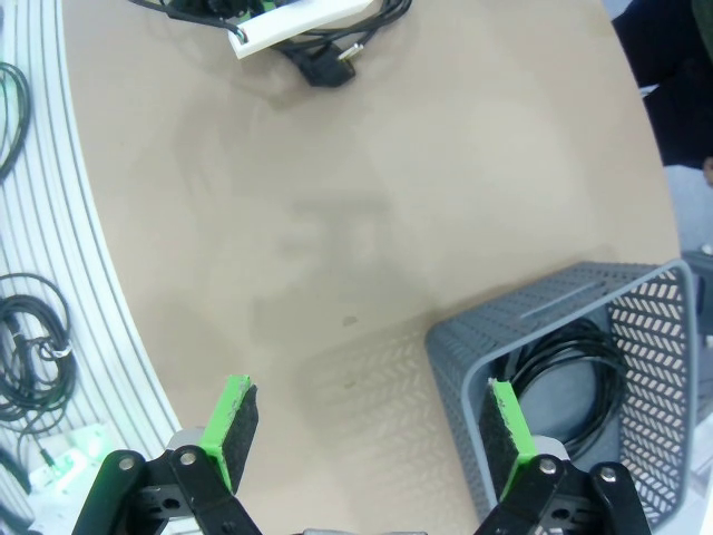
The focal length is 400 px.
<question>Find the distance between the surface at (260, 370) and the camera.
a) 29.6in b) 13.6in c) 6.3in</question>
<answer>b) 13.6in</answer>
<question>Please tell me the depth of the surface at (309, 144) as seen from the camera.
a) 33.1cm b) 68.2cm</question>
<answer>a) 33.1cm</answer>
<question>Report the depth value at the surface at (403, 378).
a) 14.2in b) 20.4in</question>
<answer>a) 14.2in</answer>
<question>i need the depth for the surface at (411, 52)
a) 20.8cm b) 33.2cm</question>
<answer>b) 33.2cm</answer>
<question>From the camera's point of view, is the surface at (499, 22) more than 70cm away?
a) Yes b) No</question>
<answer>b) No</answer>
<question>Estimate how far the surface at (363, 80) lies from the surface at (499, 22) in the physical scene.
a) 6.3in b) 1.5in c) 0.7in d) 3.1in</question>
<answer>a) 6.3in</answer>
